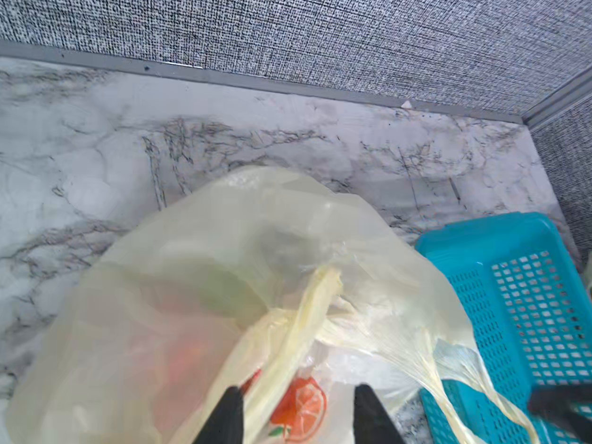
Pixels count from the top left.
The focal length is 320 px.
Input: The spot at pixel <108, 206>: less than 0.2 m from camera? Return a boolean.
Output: False
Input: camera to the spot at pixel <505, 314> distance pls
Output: I'd say 0.483 m.
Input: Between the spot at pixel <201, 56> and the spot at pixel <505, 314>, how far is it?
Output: Approximately 0.563 m.
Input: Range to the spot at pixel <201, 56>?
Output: 0.424 m.
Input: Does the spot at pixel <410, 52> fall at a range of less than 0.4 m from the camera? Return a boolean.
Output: False
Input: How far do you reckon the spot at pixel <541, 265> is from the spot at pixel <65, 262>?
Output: I'd say 0.577 m.
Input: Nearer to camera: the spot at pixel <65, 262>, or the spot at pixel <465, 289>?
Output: The spot at pixel <65, 262> is closer.
